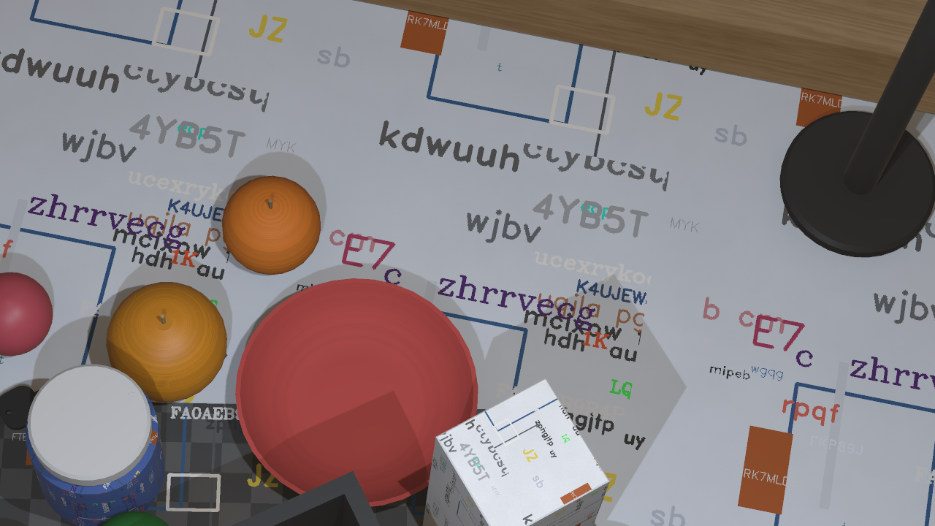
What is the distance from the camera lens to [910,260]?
1643 mm

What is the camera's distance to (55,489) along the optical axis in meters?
1.476

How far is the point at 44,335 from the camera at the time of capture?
1560mm

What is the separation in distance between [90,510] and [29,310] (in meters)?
0.138

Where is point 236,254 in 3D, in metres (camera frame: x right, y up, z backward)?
(-0.149, 0.005, -1.580)

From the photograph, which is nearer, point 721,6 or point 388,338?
point 388,338

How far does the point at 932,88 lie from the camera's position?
8.030 feet

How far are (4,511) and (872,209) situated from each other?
60.2cm

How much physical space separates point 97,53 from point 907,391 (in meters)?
0.589

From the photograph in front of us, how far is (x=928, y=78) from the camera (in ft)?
4.877

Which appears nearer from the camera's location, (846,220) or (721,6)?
(846,220)

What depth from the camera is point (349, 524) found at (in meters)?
1.413

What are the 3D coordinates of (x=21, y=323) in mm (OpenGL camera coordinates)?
(-280, -38, -1540)

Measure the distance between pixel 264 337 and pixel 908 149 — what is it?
1.493 feet

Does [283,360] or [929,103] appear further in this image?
[929,103]

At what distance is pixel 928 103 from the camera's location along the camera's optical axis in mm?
2441

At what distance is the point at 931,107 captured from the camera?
2.439 meters
